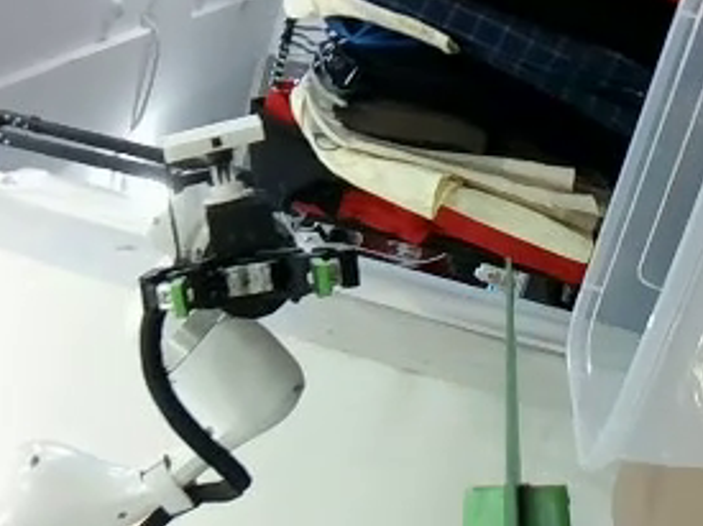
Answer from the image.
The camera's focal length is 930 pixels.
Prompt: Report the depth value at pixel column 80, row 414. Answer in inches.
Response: That's 79.6 inches.

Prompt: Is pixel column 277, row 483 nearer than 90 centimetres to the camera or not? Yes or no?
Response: No.

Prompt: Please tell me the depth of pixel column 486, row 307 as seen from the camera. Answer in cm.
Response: It's roughly 218.0 centimetres from the lens.

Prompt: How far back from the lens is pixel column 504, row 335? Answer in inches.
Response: Close to 81.0 inches.

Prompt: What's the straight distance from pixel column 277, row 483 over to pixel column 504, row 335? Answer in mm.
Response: Approximately 609 millimetres.

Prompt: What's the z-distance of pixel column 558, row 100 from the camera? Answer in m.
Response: Depth: 1.719 metres.

